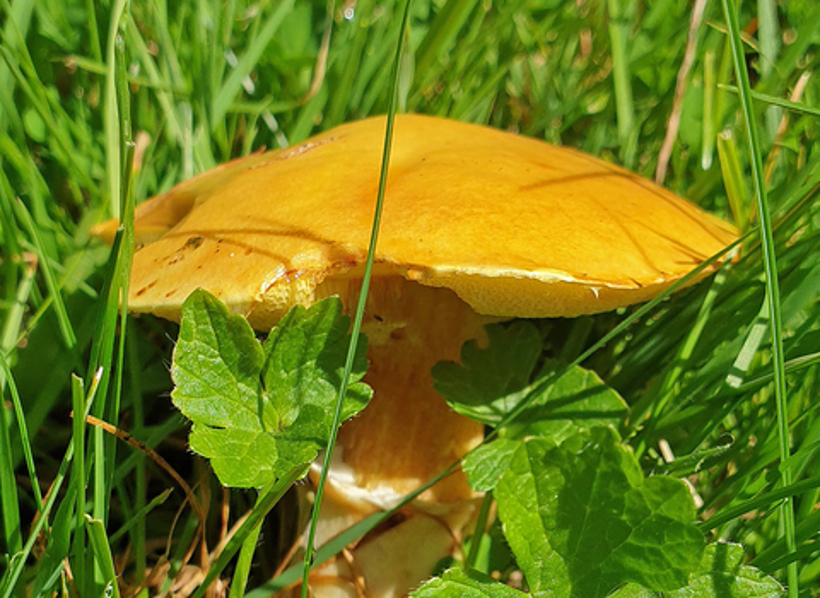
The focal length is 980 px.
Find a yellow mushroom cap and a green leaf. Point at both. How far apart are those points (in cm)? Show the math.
Yellow mushroom cap: pixel (426, 222), depth ≈ 14.2 cm
Green leaf: pixel (262, 386), depth ≈ 14.9 cm
Offset in the image plane ≈ 3.5 cm
Depth offset = 14.9 - 14.2 = 0.7 cm
Straight-line distance = √(offset in the image plane² + depth offset²) = √(3.5² + 0.7²) = 3.6 cm
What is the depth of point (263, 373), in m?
0.149
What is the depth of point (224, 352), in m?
0.146
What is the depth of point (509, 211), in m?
0.145
